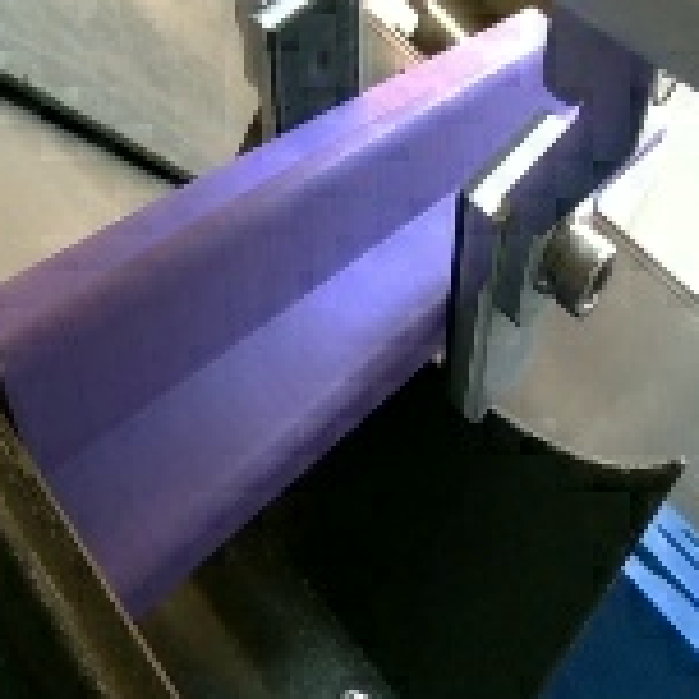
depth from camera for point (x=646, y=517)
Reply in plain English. From the viewpoint of this photo, point (x=646, y=517) is 13.5 centimeters away.
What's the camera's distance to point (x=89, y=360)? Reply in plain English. The camera sees point (x=89, y=360) at a depth of 9.6 centimeters.
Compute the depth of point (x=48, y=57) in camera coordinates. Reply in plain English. The distance between the lens and point (x=48, y=57) is 33.4 centimeters.
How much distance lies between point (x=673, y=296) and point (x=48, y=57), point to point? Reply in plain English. The distance separating point (x=673, y=296) and point (x=48, y=57) is roughly 44.7 centimeters.
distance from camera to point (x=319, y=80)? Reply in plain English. The z-distance from the camera to point (x=319, y=80) is 14.0 centimeters.
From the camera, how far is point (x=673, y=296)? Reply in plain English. The estimated depth of point (x=673, y=296) from the camera is 54.8 centimeters.
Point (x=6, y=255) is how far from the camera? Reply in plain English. Point (x=6, y=255) appears at a camera distance of 20.8 centimeters.
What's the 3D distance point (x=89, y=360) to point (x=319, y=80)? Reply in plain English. The segment joining point (x=89, y=360) and point (x=319, y=80) has a length of 6.6 centimeters.
